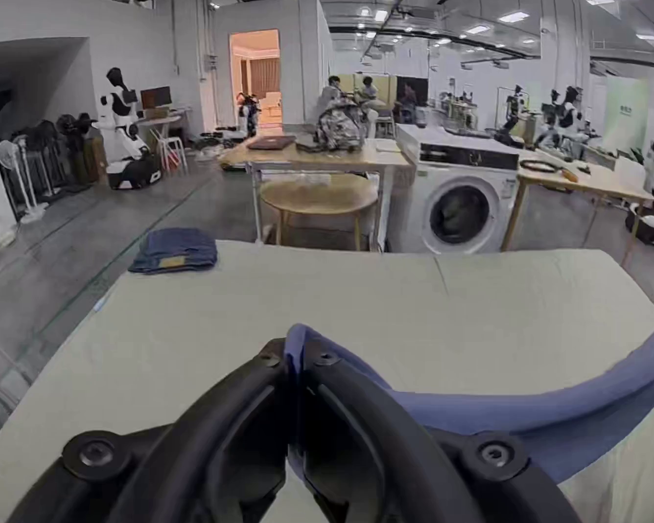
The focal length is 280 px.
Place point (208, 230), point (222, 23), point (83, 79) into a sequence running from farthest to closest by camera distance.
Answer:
1. point (222, 23)
2. point (83, 79)
3. point (208, 230)

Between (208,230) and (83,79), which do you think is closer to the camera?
(208,230)

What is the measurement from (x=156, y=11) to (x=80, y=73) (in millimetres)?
2248

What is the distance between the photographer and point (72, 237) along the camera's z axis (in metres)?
1.86

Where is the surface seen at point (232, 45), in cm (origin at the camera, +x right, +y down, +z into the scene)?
(-198.5, -474.1, 462.8)

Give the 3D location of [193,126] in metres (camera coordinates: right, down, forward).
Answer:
(-2.734, -2.754, 4.821)

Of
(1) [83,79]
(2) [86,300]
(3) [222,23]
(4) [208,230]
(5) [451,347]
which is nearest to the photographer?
(5) [451,347]

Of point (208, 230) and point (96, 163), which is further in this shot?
point (96, 163)

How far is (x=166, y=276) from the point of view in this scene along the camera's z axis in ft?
2.42

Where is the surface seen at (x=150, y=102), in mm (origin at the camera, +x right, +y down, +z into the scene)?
(-3017, -2683, 3565)

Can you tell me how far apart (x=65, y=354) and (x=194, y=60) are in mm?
5821

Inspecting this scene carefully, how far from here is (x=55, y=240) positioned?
5.858ft

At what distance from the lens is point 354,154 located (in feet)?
4.45

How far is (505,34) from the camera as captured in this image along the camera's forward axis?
16.802 feet

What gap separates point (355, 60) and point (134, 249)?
24.059ft

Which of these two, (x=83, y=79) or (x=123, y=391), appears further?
(x=83, y=79)

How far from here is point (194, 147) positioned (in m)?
4.42

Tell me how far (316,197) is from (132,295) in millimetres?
1199

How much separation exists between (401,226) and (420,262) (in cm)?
67.3

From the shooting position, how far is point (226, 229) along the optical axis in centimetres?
212.3

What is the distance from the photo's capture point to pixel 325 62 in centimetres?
529.7

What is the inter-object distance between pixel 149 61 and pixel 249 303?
5.62 meters

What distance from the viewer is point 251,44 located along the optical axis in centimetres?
468.8
